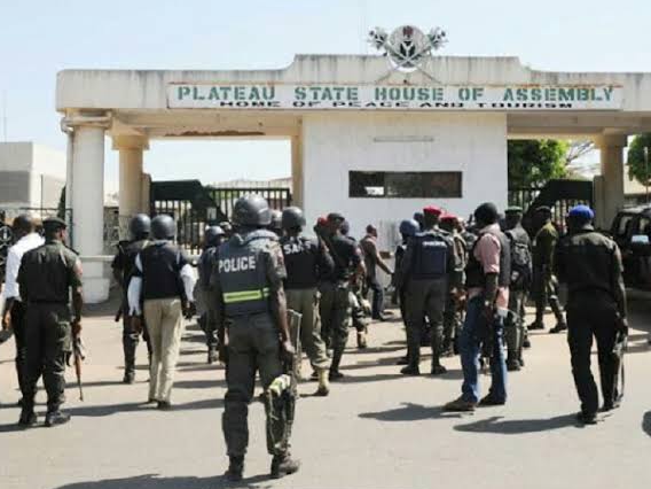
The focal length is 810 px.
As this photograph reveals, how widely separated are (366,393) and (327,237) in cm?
203

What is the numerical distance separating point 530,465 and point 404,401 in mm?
2313

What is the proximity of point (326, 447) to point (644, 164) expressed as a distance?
94.6ft

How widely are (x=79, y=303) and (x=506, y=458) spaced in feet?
12.8

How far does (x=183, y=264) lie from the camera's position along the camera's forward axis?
7.86m

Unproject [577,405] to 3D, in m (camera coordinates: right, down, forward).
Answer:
(2.31, 1.48, 7.52)

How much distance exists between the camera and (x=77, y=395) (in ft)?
27.1

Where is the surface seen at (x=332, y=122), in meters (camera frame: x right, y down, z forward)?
(0.15, -2.50, 16.55)

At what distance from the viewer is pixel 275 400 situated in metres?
5.38

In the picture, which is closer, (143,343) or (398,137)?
(143,343)

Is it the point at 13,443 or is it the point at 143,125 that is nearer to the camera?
the point at 13,443

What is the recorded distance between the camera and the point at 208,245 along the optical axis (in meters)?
10.5

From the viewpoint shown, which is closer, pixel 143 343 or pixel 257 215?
pixel 257 215

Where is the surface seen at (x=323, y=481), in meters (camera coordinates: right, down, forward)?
(-0.01, 1.54, 5.29)

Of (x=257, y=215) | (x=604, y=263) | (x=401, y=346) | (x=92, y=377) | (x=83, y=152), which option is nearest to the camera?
(x=257, y=215)

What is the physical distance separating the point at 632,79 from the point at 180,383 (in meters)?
11.9

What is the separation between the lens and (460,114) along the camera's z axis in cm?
1654

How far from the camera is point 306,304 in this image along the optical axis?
8.10m

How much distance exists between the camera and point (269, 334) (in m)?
5.45

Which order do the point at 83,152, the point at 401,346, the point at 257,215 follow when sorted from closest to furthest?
the point at 257,215 → the point at 401,346 → the point at 83,152

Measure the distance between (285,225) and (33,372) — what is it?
8.94 feet

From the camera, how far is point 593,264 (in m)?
6.99

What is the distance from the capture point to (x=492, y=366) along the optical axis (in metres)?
7.54
